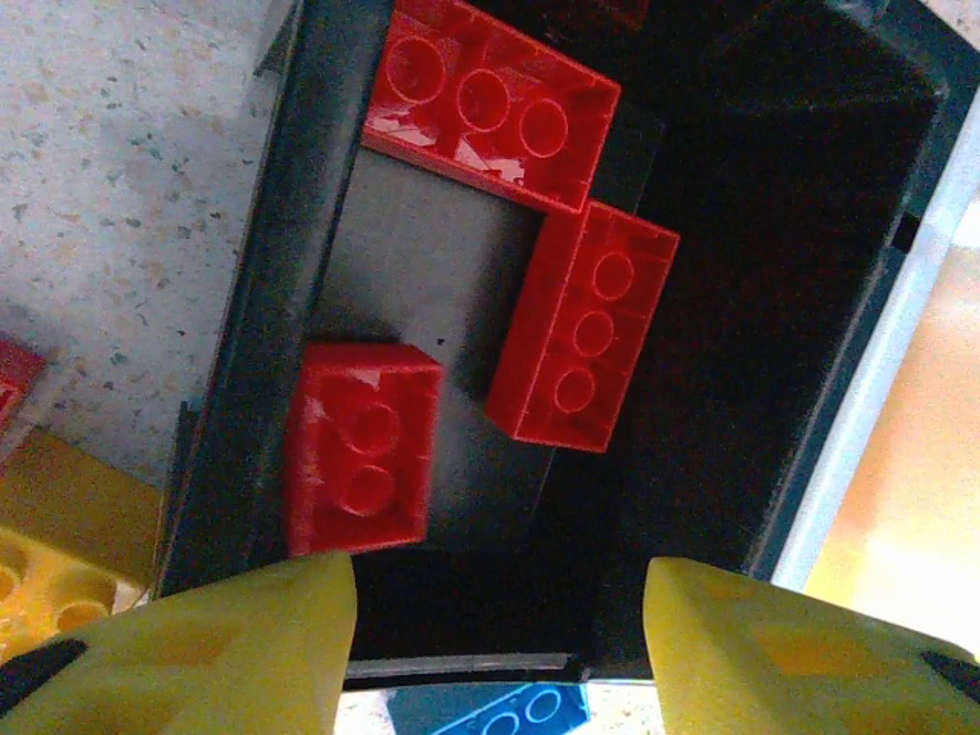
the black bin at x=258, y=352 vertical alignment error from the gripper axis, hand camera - up: 0.04 m
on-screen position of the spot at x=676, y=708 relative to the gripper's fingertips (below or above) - below
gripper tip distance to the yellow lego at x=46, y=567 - 0.08 m
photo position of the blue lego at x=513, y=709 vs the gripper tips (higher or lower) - lower
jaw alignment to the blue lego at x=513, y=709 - right: 0.01 m, down: 0.12 m
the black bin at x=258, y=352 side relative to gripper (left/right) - left
